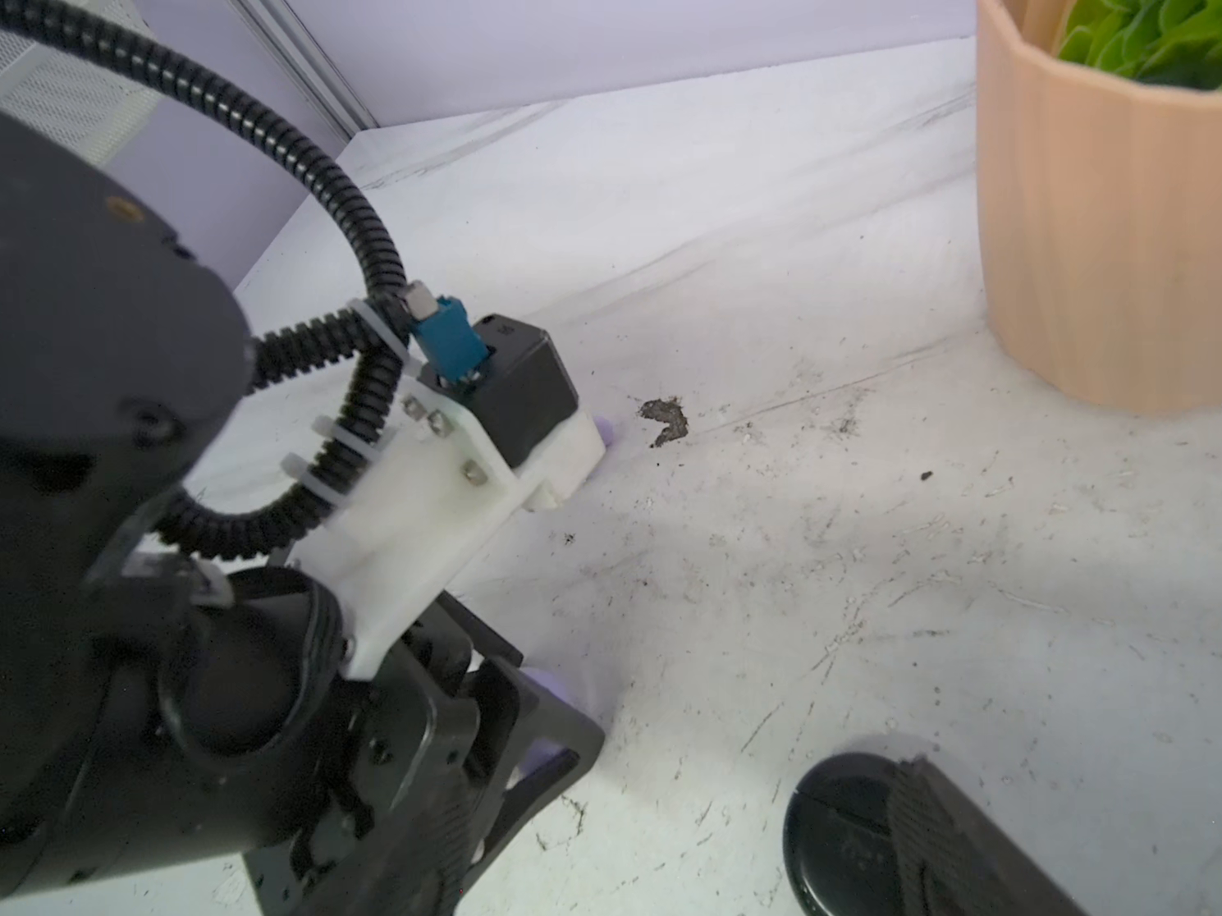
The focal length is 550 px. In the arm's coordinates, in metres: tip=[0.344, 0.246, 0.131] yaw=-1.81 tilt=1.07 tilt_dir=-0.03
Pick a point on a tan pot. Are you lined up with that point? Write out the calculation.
Tan pot: pixel (1205, 231)
Going straight down, the gripper lands at: (781, 817)
Error right in the picture ≈ 0.128 m
Error up in the picture ≈ 0.106 m
Picture right, in the arm's axes = (cos(yaw), sin(yaw)) = (cos(-1.81), sin(-1.81)) = (-0.237, -0.972)
Picture up, in the arm's axes = (-sin(yaw), cos(yaw)) = (0.972, -0.237)
Move = error right * picture right + error up * picture up = 0.128 * (-0.237, -0.972) + 0.106 * (0.972, -0.237) = (0.073, -0.150) m
Target = tip + move = (0.344, 0.246) + (0.073, -0.150) = (0.417, 0.096) m
Length of the move = sqrt(0.073^2 + (-0.150)^2) = 0.167 m
Lined up (within 0.02 m)? 0.167 >= 0.02, so no
